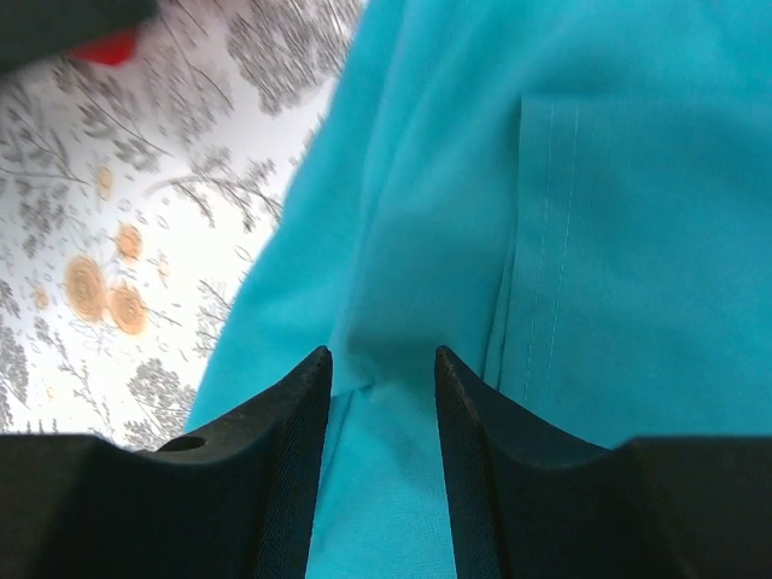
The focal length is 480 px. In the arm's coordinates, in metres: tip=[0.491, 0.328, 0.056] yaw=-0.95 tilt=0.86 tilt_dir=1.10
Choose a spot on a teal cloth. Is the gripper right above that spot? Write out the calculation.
Teal cloth: at (532, 189)
Where the gripper would land: (405, 344)
Error right in the picture ≈ 0.040 m
Error up in the picture ≈ 0.051 m
Picture right, in the arm's axes = (cos(yaw), sin(yaw)) = (cos(-0.95), sin(-0.95)) = (0.582, -0.813)
Picture up, in the arm's axes = (-sin(yaw), cos(yaw)) = (0.813, 0.582)
Move = error right × picture right + error up × picture up = 0.040 × (0.582, -0.813) + 0.051 × (0.813, 0.582) = (0.065, -0.003) m
Goal = tip + move = (0.491, 0.328) + (0.065, -0.003) = (0.556, 0.325) m
Distance to move = √(0.065² + (-0.003)²) = 0.065 m
Lined up (within 0.02 m)? 0.065 ≥ 0.02, so no
